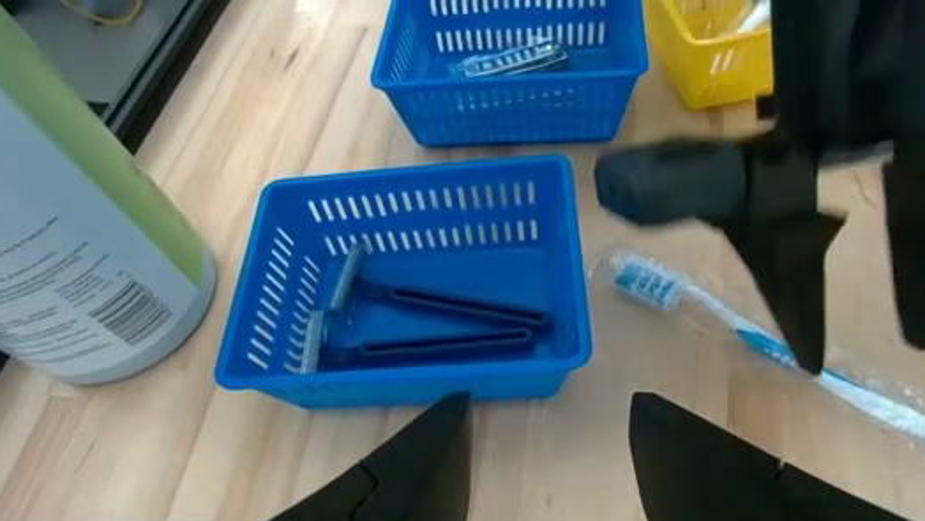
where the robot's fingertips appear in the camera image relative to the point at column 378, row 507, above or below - Above
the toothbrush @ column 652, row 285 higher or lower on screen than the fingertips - Higher
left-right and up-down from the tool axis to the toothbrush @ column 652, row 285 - Right: 2.6 inches, then down: 1.0 inches
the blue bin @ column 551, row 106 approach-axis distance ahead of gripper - 9.8 inches
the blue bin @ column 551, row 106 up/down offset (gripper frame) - Up: 2.4 inches
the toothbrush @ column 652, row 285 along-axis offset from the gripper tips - 7.2 inches
